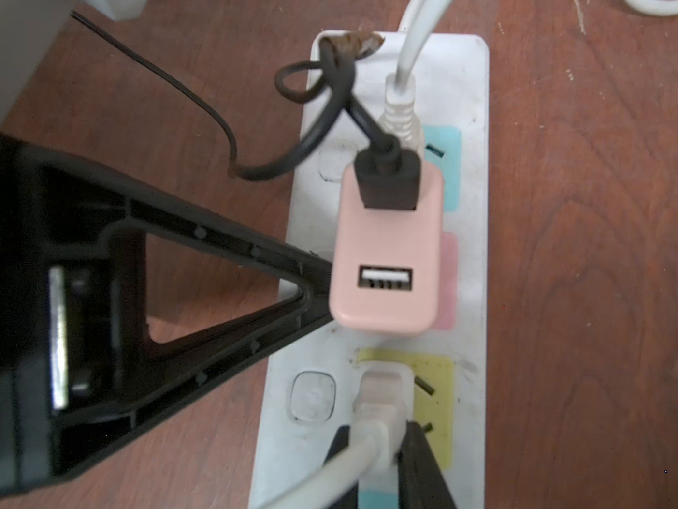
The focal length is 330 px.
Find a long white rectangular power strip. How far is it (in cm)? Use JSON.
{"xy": [472, 226], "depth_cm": 12.5}
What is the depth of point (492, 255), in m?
0.15
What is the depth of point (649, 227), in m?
0.15
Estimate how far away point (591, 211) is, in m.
0.15
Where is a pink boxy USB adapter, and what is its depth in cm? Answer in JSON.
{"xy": [387, 270], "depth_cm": 7.5}
